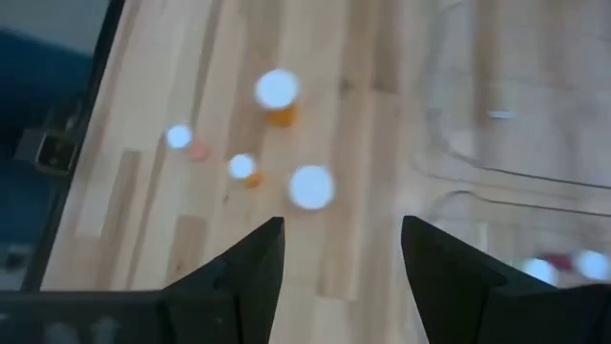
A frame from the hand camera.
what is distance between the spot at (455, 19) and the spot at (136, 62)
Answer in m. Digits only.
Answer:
0.447
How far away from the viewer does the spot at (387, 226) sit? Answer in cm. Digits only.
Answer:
36.7
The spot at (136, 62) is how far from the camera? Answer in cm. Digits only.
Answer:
41.9
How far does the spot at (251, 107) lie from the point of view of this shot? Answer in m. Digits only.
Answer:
0.404
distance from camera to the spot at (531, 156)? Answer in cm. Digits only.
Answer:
38.5
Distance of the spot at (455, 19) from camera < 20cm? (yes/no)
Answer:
No.
